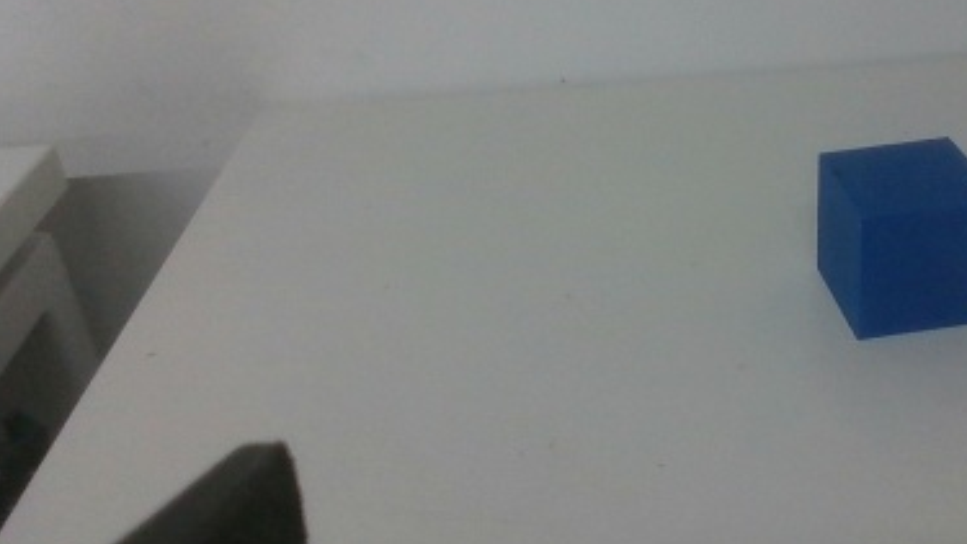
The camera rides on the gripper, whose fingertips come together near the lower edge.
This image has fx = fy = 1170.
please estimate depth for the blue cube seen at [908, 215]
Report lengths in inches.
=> 15.4
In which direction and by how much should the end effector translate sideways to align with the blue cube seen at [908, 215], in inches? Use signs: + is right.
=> 3.5
